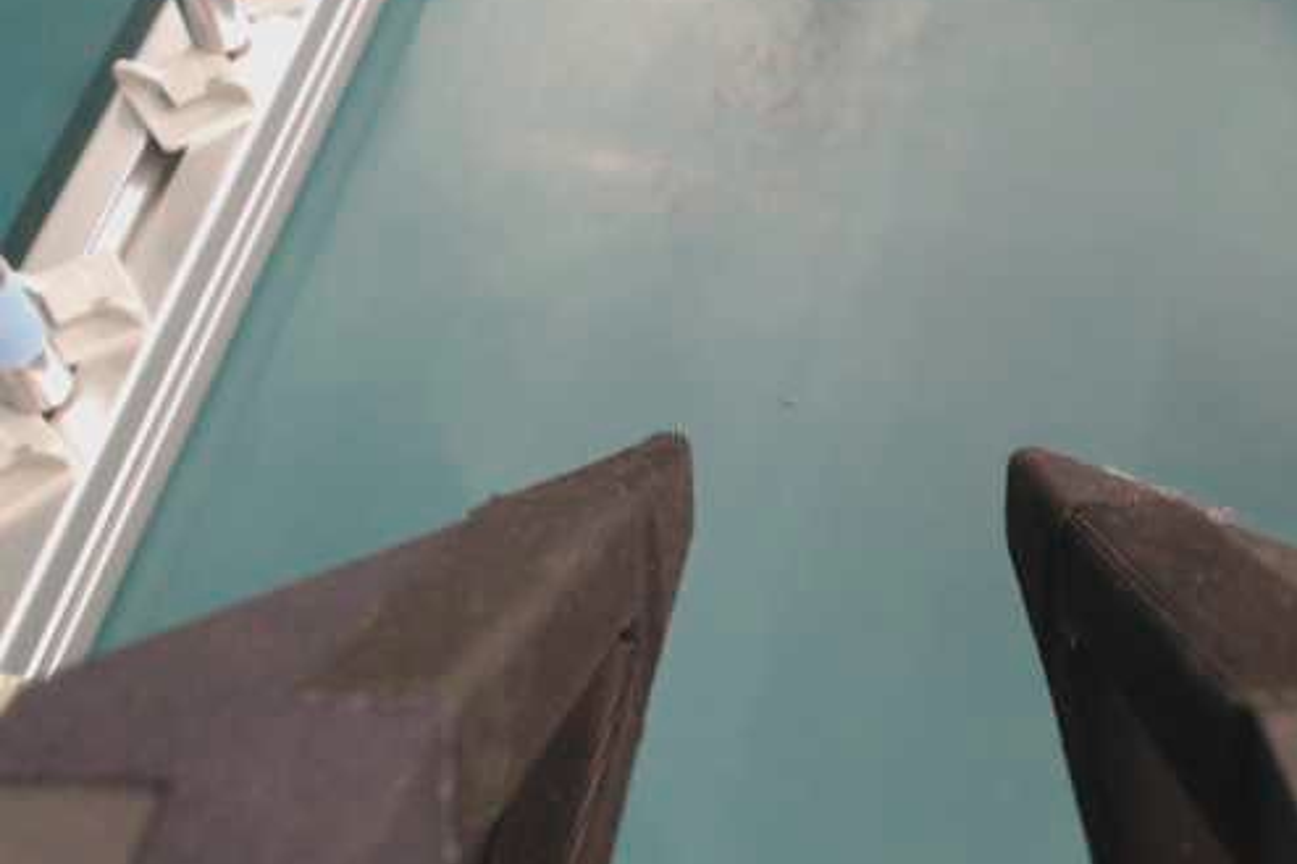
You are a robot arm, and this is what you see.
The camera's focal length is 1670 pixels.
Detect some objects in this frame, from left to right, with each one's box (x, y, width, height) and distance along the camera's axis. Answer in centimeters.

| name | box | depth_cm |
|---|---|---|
| white plastic holder | [26, 252, 121, 116] | 29.7 |
| white plastic holder | [113, 47, 142, 108] | 32.2 |

